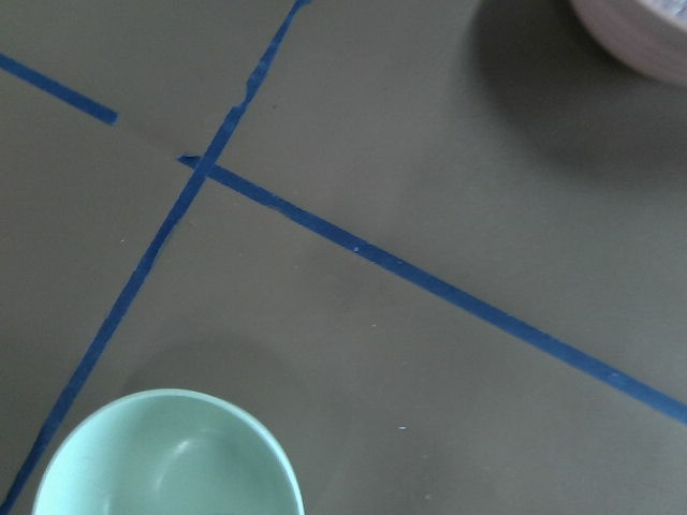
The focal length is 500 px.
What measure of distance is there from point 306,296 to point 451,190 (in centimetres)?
11.0

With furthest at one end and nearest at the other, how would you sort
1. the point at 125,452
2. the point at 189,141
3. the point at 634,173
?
the point at 189,141 > the point at 634,173 > the point at 125,452

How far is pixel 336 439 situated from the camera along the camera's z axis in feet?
0.945

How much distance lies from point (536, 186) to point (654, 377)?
12.7cm

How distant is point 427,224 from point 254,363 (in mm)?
134

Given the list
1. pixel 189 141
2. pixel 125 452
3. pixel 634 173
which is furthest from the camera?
pixel 189 141

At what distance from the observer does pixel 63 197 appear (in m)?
0.326

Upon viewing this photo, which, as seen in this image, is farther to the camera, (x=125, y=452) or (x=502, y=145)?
(x=502, y=145)

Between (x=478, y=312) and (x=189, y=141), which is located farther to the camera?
(x=189, y=141)

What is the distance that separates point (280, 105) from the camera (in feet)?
1.062

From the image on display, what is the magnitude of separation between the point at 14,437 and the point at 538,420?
0.314 m

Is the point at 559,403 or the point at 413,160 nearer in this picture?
the point at 559,403

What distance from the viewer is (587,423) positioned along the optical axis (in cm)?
27.8

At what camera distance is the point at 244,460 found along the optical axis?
0.281m

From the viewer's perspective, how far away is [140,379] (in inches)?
11.93

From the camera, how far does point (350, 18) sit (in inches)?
12.97

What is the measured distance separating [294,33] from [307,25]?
0.034ft

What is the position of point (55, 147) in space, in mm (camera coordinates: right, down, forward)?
(-195, -73, 333)

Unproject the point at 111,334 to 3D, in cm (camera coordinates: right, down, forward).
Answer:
(-14.6, 4.9, 30.9)

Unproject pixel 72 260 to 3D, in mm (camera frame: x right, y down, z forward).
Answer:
(-175, 3, 319)

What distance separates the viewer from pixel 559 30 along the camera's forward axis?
1.037 feet

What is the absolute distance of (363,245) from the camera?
304 mm

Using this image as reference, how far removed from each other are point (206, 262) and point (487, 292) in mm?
173
